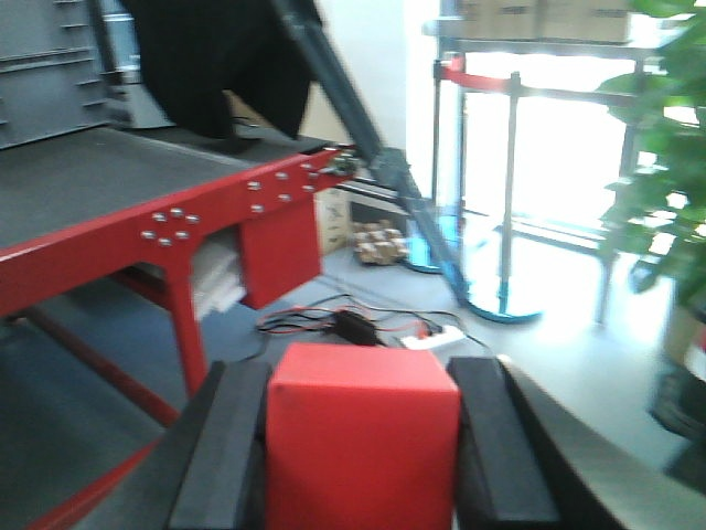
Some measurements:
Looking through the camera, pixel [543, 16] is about 1.54 m away.
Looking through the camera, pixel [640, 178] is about 1.69 m away.
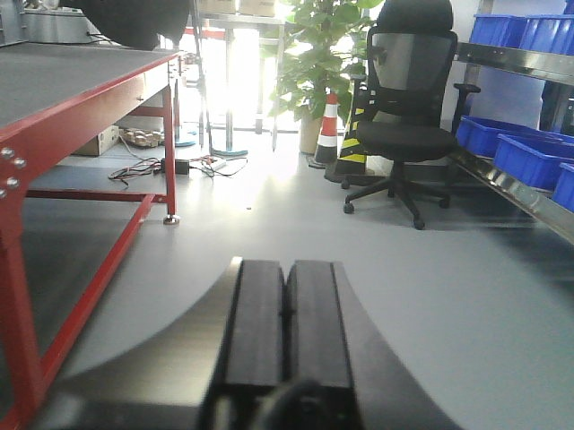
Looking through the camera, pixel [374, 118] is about 2.61 m away.
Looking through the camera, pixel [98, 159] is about 2.91 m away.
